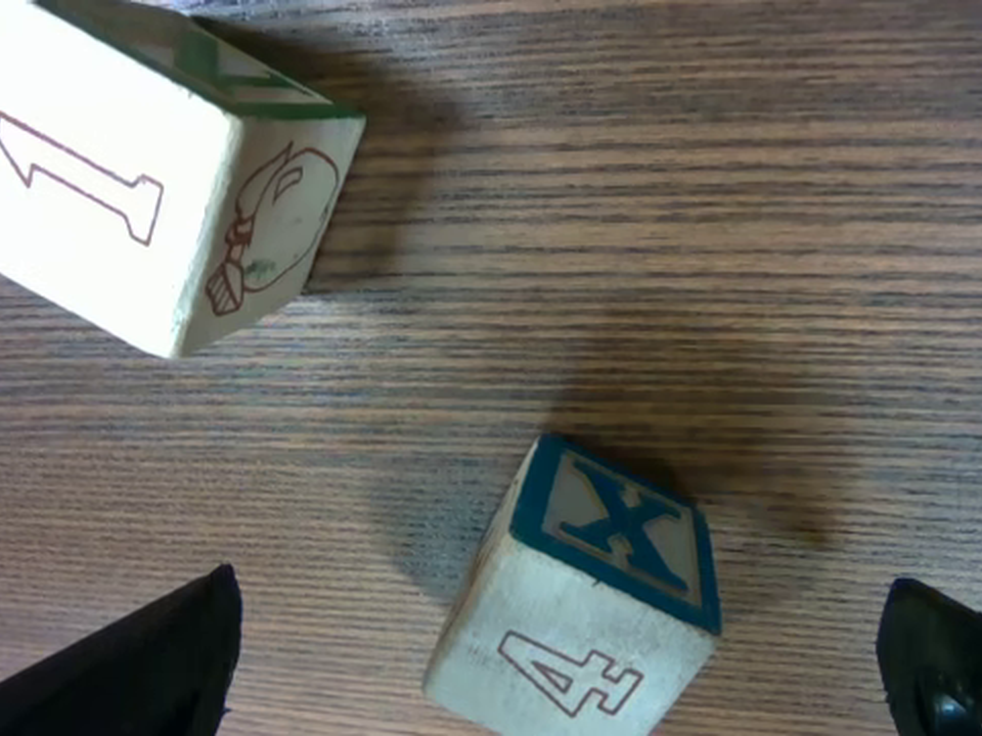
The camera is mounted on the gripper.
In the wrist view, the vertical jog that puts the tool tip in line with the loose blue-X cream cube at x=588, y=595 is 0.013 metres up.
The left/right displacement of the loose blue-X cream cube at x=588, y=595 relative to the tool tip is 0.004 metres to the right.
